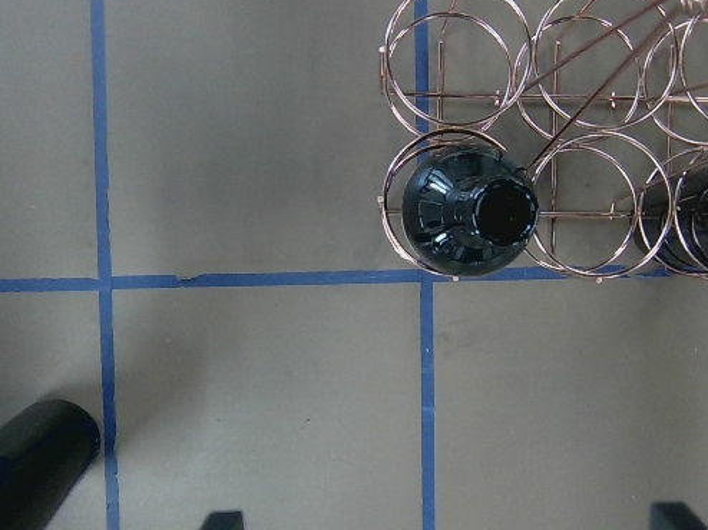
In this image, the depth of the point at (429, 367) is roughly 50.4 centimetres.
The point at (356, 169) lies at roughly 50.2 centimetres from the camera.
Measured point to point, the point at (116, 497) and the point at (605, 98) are 48.2 centimetres apart.
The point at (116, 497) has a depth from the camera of 52.2 centimetres.
